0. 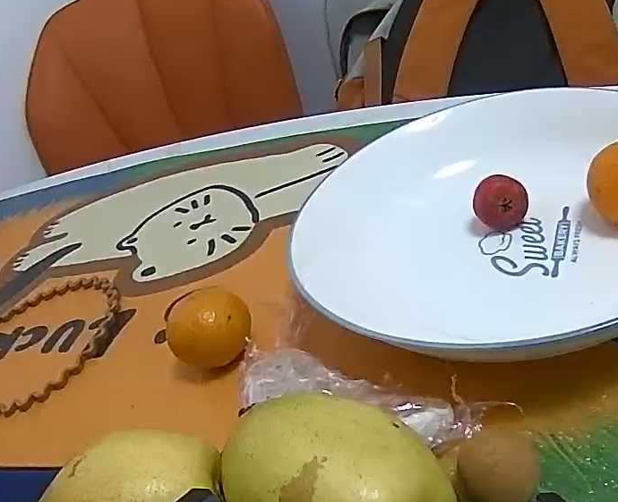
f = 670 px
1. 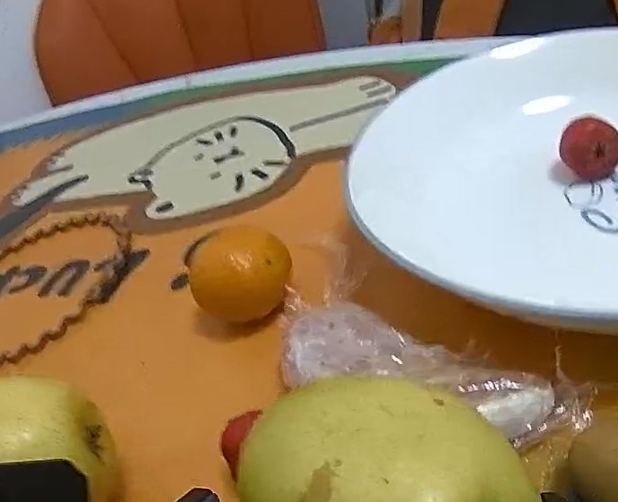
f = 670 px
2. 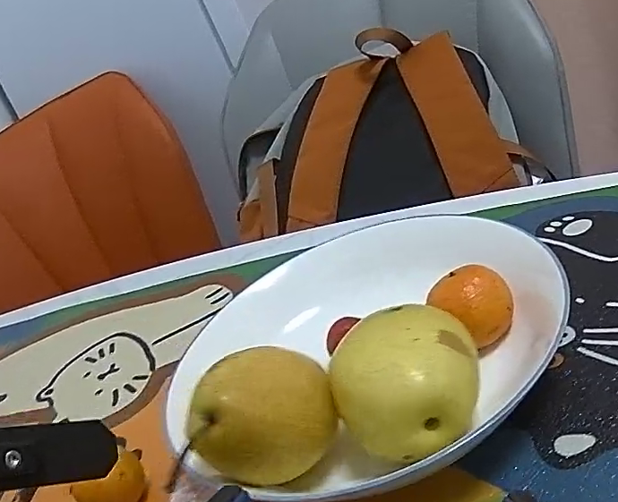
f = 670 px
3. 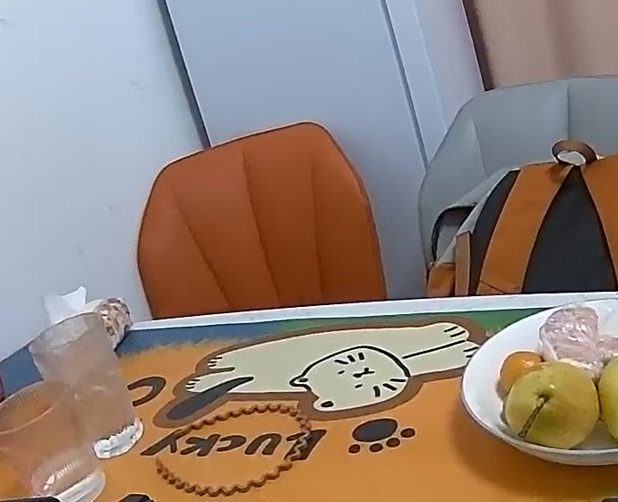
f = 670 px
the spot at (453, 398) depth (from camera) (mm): 541
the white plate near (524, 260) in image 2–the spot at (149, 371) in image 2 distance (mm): 272
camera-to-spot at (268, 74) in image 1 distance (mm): 514
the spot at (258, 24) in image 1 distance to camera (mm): 1046
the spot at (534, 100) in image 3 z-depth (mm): 1046
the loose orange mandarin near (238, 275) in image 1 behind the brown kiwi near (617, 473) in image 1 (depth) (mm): 108
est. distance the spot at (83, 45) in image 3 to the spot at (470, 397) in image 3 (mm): 1117
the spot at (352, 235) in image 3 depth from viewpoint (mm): 1291
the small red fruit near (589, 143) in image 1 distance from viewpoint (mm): 253
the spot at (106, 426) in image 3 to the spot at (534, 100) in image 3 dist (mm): 829
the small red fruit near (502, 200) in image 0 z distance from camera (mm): 308
